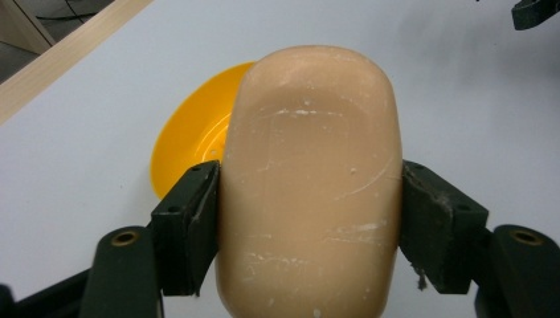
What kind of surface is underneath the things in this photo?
A plain, pale tabletop
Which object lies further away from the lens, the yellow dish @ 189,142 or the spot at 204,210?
the yellow dish @ 189,142
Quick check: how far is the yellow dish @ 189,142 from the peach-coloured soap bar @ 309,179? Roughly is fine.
about 15 cm
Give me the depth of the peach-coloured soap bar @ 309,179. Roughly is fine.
about 8 cm
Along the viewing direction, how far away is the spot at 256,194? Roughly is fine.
about 8 cm
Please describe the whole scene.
A dark two-jawed gripper is holding a smooth, peach-coloured block with rounded corners, which looks like a bar of soap with some white scuffs on it. Behind it, a round yellow-orange dish sits on a pale surface. A strip of light wood runs along the edge at the top left.
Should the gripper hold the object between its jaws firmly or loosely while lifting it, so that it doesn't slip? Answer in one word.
Firmly
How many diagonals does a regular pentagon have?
A regular pentagon has five diagonals.
